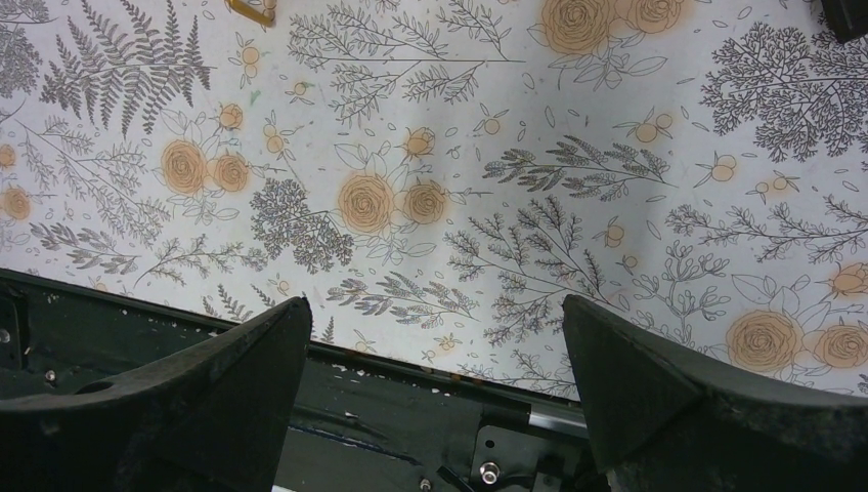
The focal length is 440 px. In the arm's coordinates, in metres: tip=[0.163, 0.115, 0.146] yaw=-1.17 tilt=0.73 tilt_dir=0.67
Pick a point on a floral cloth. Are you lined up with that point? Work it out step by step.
Floral cloth: at (435, 163)
Going straight down, the gripper lands at: (490, 240)
Gap right in the image ~ -0.036 m
Gap up in the image ~ 0.049 m
Image right, in the arm's axes = (cos(yaw), sin(yaw)) = (cos(-1.17), sin(-1.17)) = (0.390, -0.921)
Image up, in the arm's axes = (-sin(yaw), cos(yaw)) = (0.921, 0.390)
Move = gap right * image right + gap up * image up = -0.036 * (0.390, -0.921) + 0.049 * (0.921, 0.390) = (0.031, 0.052) m
Target = tip + move = (0.163, 0.115) + (0.031, 0.052) = (0.194, 0.167) m
Distance to move = sqrt(0.031**2 + 0.052**2) = 0.061 m
Lined up (within 0.02 m)? 0.061 >= 0.02, so no
